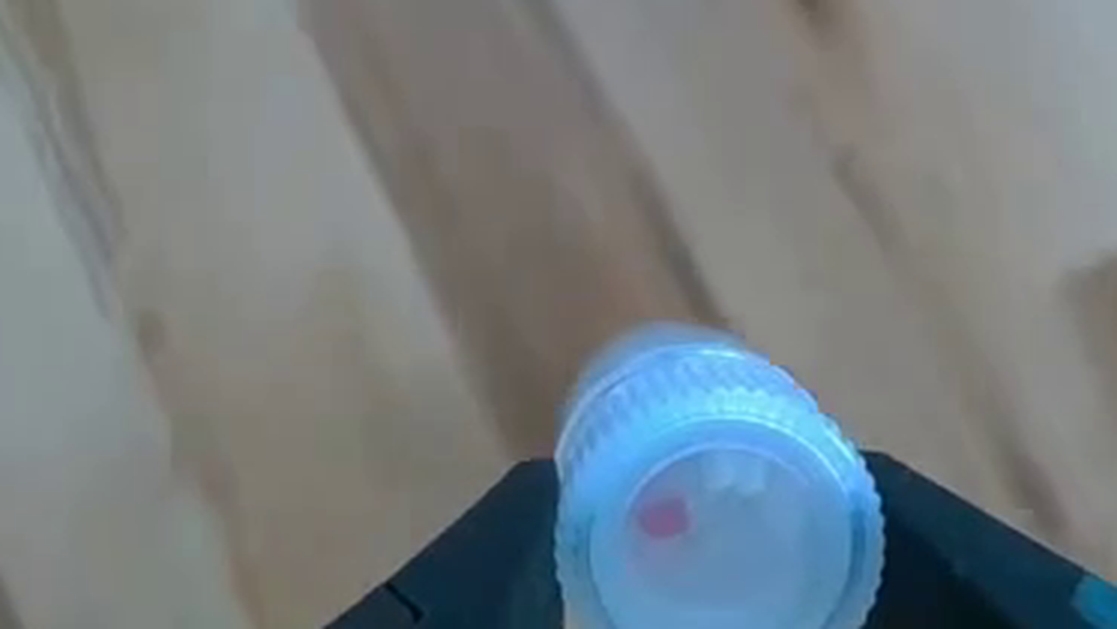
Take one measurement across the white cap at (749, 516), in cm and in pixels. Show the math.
True size ≈ 3.0 cm
Opposite edges: (561, 516), (878, 516)
Apparent size = 878 - 561 = 317 px
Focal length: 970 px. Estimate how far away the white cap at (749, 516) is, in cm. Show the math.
Distance from the camera = focal length × true size / apparent size = 970 × 3.0 / 317 = 9.2 cm
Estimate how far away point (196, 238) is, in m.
0.17
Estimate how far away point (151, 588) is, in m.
0.17
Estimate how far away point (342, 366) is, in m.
0.17
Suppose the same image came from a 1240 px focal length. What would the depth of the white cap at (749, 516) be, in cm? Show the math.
Distance from the camera = focal length × true size / apparent size = 1240 × 3.0 / 317 = 11.7 cm
